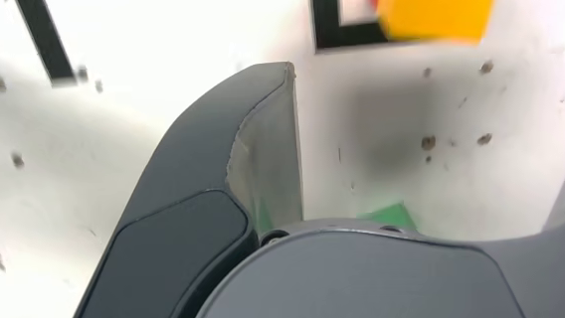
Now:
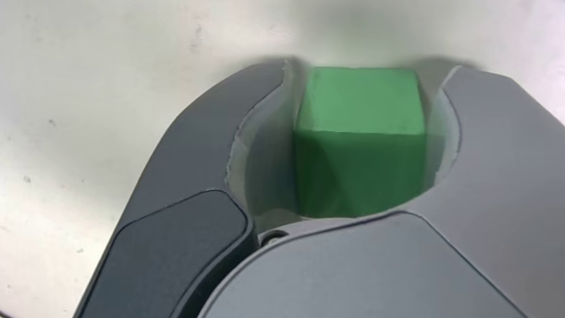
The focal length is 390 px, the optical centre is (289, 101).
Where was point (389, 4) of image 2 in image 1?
[358, 186]
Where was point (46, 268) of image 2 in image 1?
out of view
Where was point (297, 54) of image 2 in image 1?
[327, 216]
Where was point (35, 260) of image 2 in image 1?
out of view
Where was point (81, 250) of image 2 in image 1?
out of view
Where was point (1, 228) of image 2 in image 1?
out of view
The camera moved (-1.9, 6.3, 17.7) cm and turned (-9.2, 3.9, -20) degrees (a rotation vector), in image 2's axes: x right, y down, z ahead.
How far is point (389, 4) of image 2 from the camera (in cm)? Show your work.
In image 1: (358, 186)
Lens distortion: small
Without the rotation = (358, 186) rotated by (9.2, -3.9, 20) degrees = (309, 136)
Disparity in y = 136 - 4 = 132 px
Pixels from centre = 136 - 101 = 35 px
Depth = (focal length * move down - pixels from centre * move ahead) / disparity = (390 * 6.3 - 35 * 17.7) / 132 = (2457 - 619.5) / 132 = 1837.5 / 132 = 13.9 cm
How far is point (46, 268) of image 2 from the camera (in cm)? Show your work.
In image 1: out of view, so can't triangulate
Estimated depth ≈ 27.6 cm
